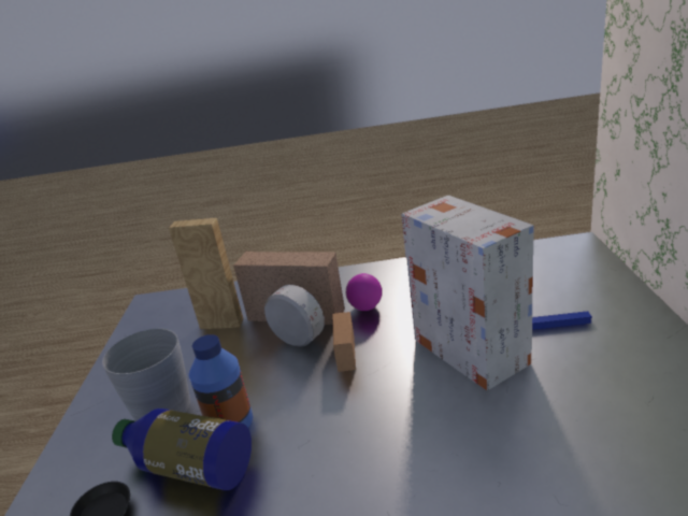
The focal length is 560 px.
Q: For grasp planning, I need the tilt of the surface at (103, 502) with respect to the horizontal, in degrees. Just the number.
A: 0
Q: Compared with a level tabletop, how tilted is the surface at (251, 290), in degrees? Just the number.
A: 90
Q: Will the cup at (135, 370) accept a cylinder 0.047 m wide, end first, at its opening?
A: Yep
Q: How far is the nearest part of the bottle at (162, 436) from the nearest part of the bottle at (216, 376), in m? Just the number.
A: 0.011
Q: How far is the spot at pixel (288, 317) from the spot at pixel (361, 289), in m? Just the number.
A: 0.119
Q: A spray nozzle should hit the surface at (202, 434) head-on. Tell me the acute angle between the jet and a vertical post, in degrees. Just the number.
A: 13
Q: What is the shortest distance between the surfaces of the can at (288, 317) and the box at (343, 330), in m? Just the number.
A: 0.013
